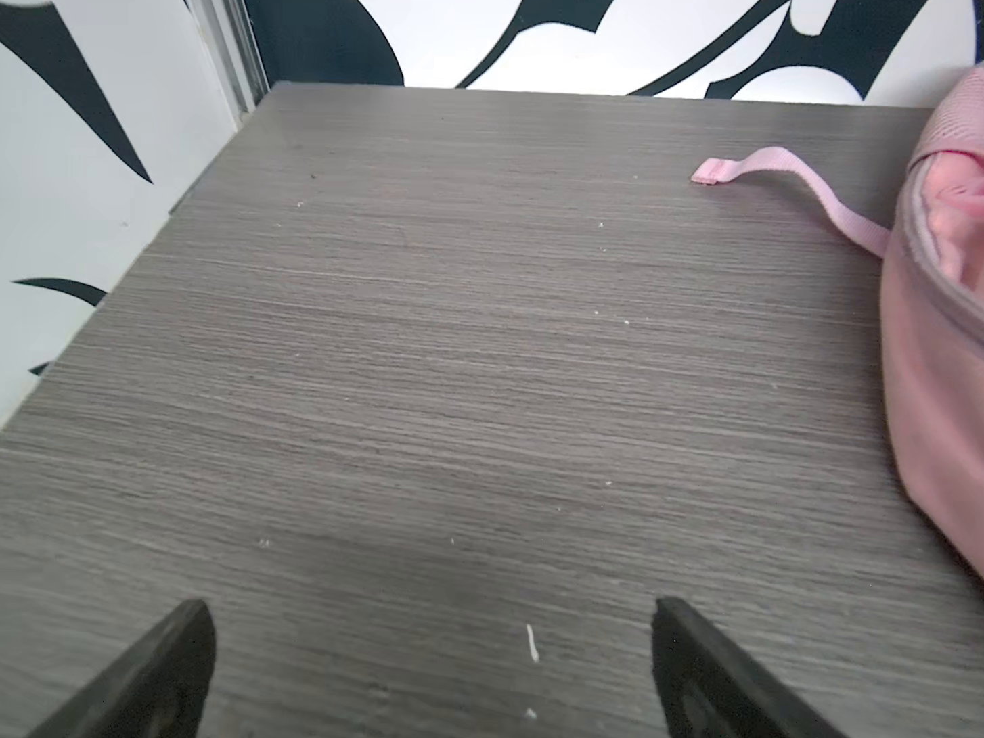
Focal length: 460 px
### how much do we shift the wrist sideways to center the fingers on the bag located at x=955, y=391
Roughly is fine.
7 in right.

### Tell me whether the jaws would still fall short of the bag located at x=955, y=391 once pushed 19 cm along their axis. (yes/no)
no

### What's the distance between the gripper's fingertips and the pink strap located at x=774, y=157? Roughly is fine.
About 13 in.

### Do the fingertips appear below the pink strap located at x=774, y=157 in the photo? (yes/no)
Yes.

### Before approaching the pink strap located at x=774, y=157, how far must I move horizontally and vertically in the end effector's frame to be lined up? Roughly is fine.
8 in right, then 3 in up.

